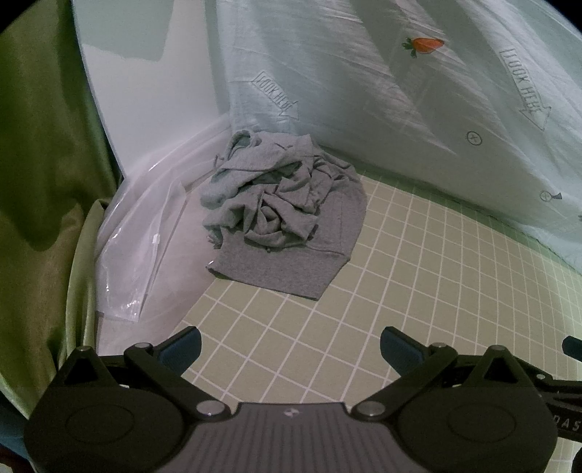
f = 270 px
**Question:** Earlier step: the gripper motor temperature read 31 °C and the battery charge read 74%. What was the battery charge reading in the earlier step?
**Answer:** The battery charge read 74%.

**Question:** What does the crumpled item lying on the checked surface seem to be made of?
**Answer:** It seems to be made of soft fabric.

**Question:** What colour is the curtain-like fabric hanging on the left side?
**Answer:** Dark olive green

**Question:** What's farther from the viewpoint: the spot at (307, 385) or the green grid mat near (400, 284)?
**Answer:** the green grid mat near (400, 284)

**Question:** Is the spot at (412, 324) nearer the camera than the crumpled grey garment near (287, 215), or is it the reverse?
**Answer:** the spot at (412, 324)

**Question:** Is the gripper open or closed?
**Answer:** The gripper is open.

